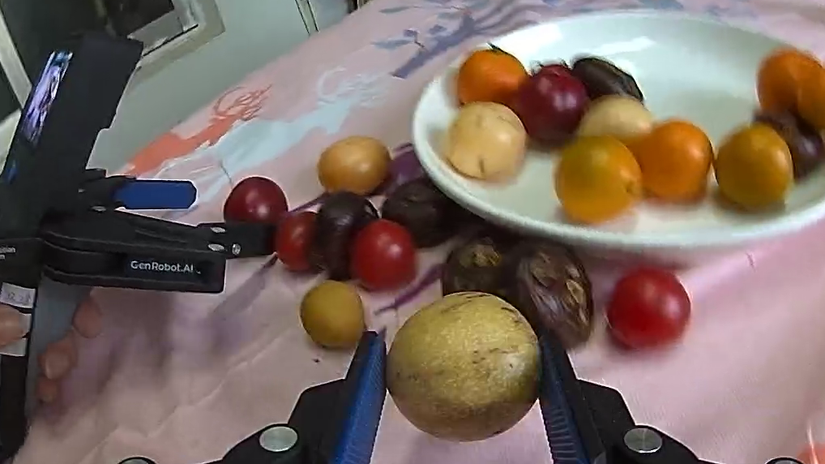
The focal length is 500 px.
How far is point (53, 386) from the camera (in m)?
0.177
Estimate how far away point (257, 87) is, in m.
0.490
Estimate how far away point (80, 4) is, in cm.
110.4
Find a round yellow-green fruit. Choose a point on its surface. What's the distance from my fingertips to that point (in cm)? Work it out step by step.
Where the fingertips would meet: at (467, 357), depth ≈ 12.9 cm
Round yellow-green fruit: at (464, 369), depth ≈ 11.6 cm
Ahead = object depth - fingertip depth = 11.6 - 12.9 = -1.3 cm
Right of the fingertips ≈ -0.1 cm
Down from the fingertips ≈ -0.1 cm
Total distance = √(ahead² + right² + down²) = √((-1.3)² + (-0.1)² + (-0.1)²) = 1.3 cm
